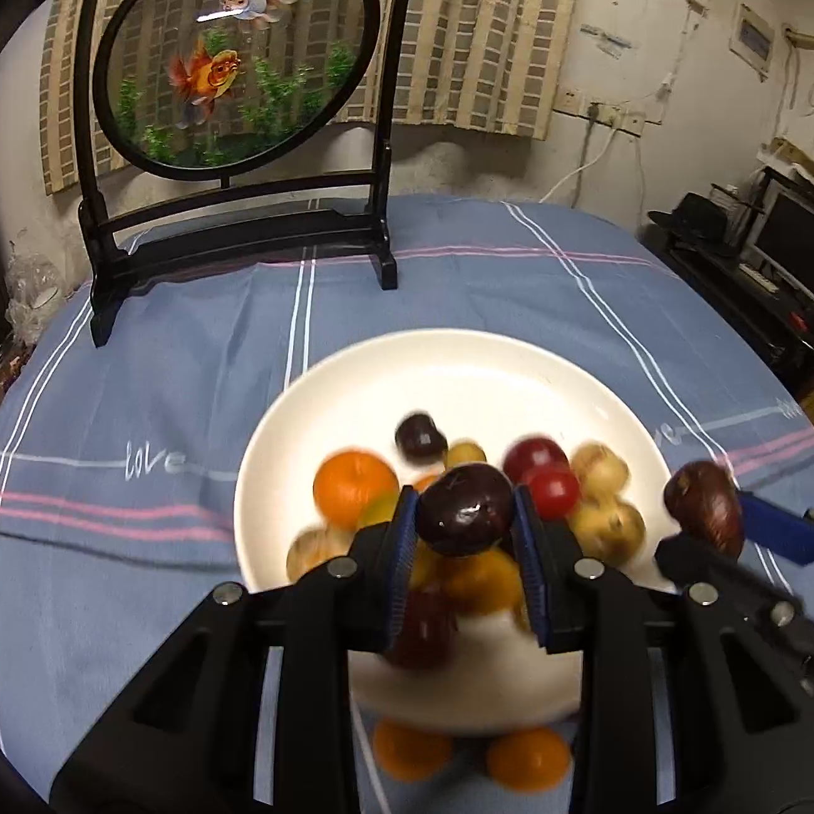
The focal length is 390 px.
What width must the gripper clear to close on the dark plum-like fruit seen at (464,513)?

1.2in

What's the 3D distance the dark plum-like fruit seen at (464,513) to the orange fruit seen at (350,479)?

3.6in

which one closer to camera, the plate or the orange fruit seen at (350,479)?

The orange fruit

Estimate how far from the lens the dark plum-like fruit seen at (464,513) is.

4.1in

